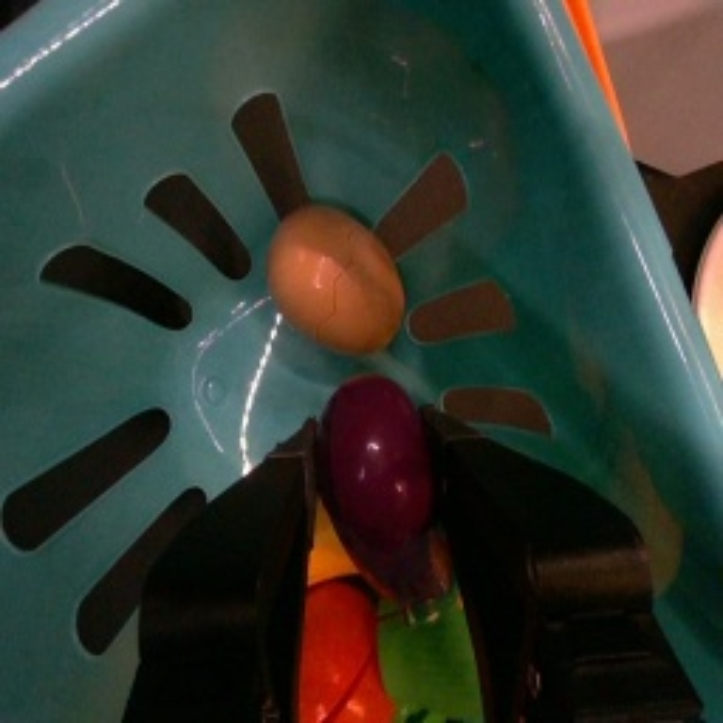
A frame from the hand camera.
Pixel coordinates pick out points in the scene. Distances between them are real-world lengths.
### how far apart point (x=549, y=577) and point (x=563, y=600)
0.004 meters

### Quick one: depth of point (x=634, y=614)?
0.072 meters

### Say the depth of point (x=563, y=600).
0.071 meters

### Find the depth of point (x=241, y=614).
0.069 meters

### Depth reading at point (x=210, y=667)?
0.069 meters

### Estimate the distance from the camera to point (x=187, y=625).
0.069 meters

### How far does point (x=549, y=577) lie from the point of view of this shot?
0.071 meters

